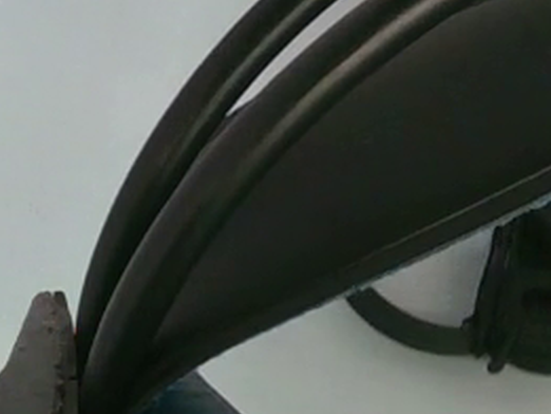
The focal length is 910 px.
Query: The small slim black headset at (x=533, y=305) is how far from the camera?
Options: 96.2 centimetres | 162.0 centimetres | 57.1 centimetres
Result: 57.1 centimetres
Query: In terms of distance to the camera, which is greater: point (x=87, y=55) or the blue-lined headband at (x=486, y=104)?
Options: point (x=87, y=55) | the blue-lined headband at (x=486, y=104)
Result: point (x=87, y=55)
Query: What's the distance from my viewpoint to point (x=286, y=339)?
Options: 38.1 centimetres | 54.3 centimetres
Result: 54.3 centimetres
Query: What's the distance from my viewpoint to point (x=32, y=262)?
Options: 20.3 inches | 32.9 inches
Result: 20.3 inches
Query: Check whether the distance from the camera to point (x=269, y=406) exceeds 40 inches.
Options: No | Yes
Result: No
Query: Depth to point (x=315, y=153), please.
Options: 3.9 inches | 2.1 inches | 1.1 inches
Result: 3.9 inches
